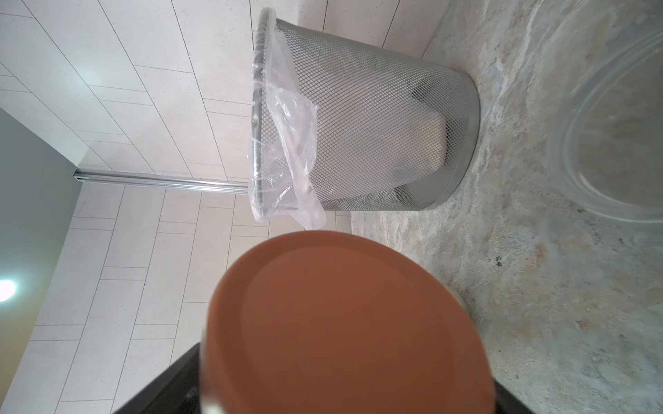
<question>distance from point (314, 92) to point (473, 124)?
1: 0.215 m 2: 0.313 m</question>
<answer>1: 0.215 m</answer>
<question>What's the distance to point (522, 387) from the camera position?
1: 0.239 m 2: 0.151 m</question>
<answer>1: 0.239 m</answer>
<question>How far back from the lens is point (580, 146)?
1: 0.119 m 2: 0.199 m 3: 0.071 m 4: 0.042 m</question>
<answer>2: 0.199 m</answer>
<question>What's the length of the vector from point (58, 130) to point (522, 387)?
1: 4.497 m 2: 1.753 m 3: 1.094 m 4: 2.807 m</question>
<answer>3: 1.094 m</answer>
<question>Length of the straight line joining point (580, 146) and point (62, 295)?
1: 1.150 m 2: 0.636 m 3: 0.194 m 4: 0.352 m</question>
<answer>1: 1.150 m</answer>
<question>At what distance from the camera does point (67, 184) appear?
1: 0.414 m 2: 0.228 m 3: 0.752 m 4: 1.367 m</question>
<answer>3: 0.752 m</answer>
